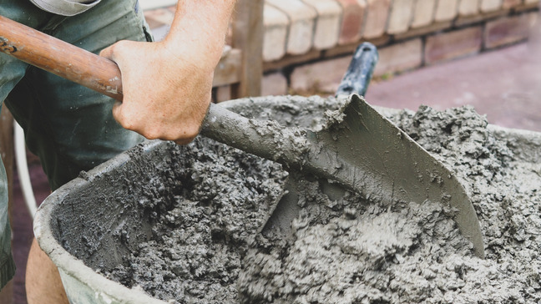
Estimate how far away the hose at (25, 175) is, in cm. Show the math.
Edge pixels: (14, 120), (32, 218)
Actual size ≈ 16.9 cm
Size in the image = √((32 − 14)² + (218 − 120)²) = 100 px
Focal length ≈ 1460 px
Depth = focal length × actual size ÷ size in the image = 1460 × 16.9 ÷ 100 = 246.7 cm
